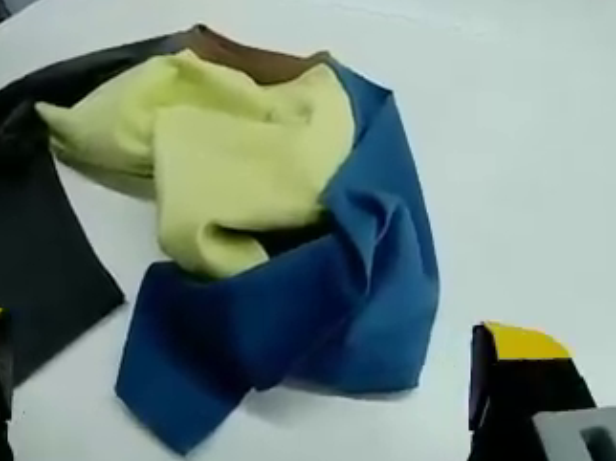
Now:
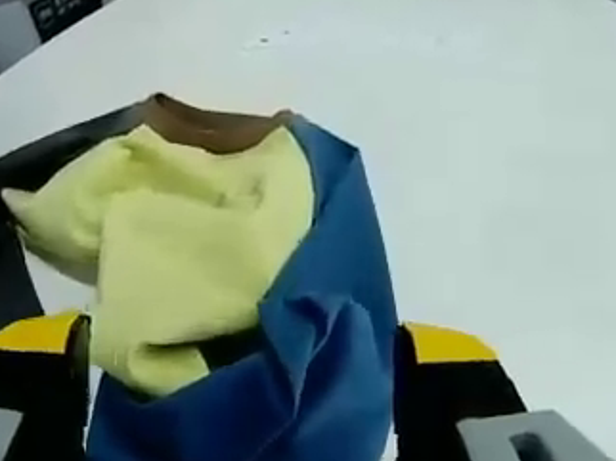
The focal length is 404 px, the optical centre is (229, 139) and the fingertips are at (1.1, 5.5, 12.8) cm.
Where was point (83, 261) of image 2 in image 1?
[127, 169]
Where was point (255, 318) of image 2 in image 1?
[314, 212]
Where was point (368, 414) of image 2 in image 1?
[412, 318]
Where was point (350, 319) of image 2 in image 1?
[400, 225]
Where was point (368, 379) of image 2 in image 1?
[413, 286]
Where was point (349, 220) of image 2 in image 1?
[389, 145]
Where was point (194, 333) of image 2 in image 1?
[254, 222]
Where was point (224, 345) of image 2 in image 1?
[282, 237]
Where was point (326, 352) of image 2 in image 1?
[383, 246]
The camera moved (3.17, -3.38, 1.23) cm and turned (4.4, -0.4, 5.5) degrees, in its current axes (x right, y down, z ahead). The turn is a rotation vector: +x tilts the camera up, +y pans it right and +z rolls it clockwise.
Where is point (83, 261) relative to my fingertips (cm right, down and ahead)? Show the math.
Match in image 1: (127, 169)
Lens distortion: too large to triangulate
Estimated depth ≈ 23.7 cm
Right of the camera ≈ -9.3 cm
Down from the camera ≈ 7.7 cm
From the fingertips = (right, down, depth) − fingertips = (-9.3, 7.7, 23.7) − (1.1, 5.5, 12.8) = (-10.4, 2.2, 10.9) cm
Between the fingers? no
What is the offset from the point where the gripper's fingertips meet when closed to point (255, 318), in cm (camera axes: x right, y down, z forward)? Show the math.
Match in image 1: (314, 212)
Lens distortion: too large to triangulate
Estimated depth ≈ 16.5 cm
Right of the camera ≈ 1.1 cm
Down from the camera ≈ 7.8 cm
From the fingertips = (right, down, depth) − fingertips = (1.1, 7.8, 16.5) − (1.1, 5.5, 12.8) = (0.0, 2.3, 3.7) cm
Between the fingers? no
